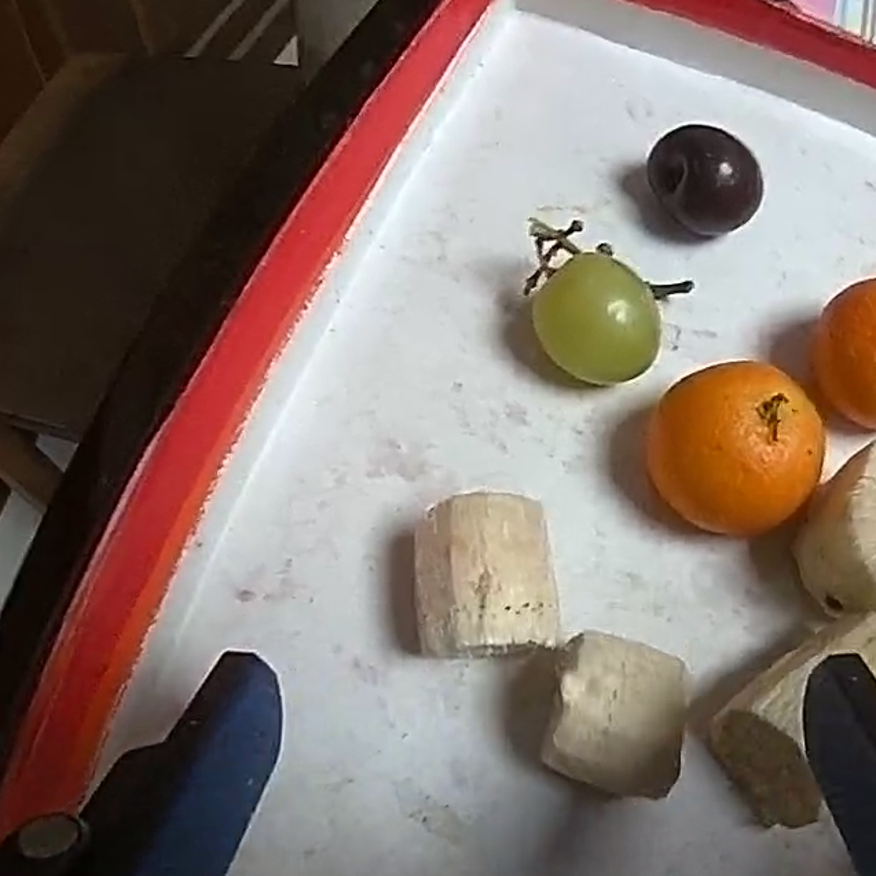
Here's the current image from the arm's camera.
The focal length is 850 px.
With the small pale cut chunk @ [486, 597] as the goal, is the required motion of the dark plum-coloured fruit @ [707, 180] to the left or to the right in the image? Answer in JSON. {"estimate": "left"}
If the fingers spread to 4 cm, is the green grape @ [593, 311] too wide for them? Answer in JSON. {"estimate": false}
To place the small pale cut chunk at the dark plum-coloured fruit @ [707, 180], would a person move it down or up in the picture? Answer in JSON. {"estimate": "up"}
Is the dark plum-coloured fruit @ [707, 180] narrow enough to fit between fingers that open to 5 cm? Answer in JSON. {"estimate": true}
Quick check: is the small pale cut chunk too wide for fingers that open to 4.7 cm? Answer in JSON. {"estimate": false}
